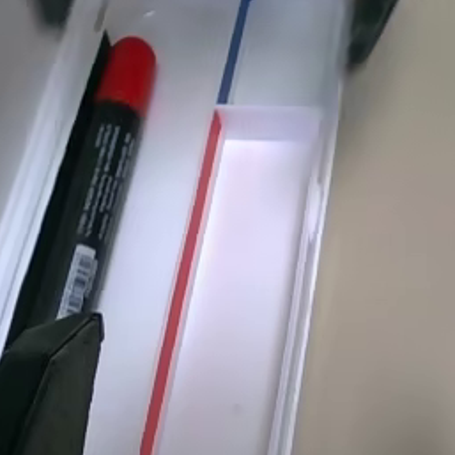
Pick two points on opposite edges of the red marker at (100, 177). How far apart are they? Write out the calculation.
Actual size ≈ 1.6 cm
Edge pixels: (76, 171), (126, 184)
Size in pixels = √((126 − 76)² + (184 − 171)²) = 52 px
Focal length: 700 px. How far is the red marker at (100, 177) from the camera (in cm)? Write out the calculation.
Depth = focal length × actual size / size in pixels = 700 × 1.6 / 52 = 21.5 cm
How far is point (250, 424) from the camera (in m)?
0.195
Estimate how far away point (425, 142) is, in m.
0.226
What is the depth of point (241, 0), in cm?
25.3
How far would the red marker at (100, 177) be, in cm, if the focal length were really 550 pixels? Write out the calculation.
Depth = focal length × actual size / size in pixels = 550 × 1.6 / 52 = 16.9 cm
